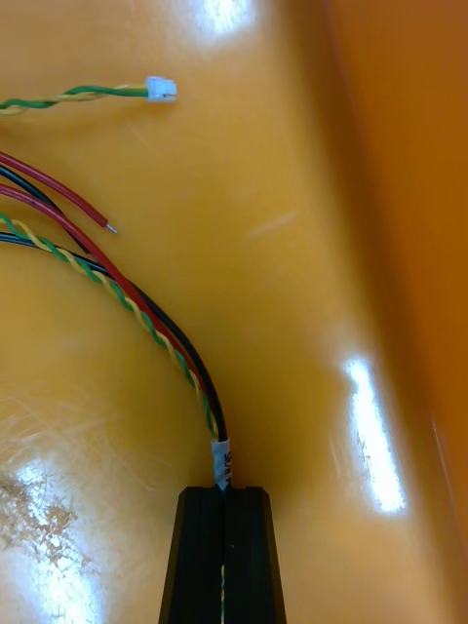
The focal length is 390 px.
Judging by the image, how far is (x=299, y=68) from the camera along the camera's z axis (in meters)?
0.078

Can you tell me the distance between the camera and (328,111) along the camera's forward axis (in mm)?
80

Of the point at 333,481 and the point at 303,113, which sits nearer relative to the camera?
the point at 303,113

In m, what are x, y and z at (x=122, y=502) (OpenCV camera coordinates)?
(-0.027, 0.050, 0.100)

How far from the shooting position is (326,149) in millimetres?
81

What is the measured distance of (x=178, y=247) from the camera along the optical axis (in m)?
0.085

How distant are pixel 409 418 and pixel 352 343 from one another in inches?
1.00

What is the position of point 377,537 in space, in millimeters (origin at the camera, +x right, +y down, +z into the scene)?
(41, 62, 104)

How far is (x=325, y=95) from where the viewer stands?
3.10 inches

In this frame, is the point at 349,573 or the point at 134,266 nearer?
the point at 134,266

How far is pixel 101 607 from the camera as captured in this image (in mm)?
109

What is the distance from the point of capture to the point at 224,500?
95mm

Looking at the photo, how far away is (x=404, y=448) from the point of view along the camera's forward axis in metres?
0.098

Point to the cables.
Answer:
[166, 336]

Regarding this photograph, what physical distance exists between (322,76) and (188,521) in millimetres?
101

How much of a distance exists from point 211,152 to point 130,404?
61 millimetres
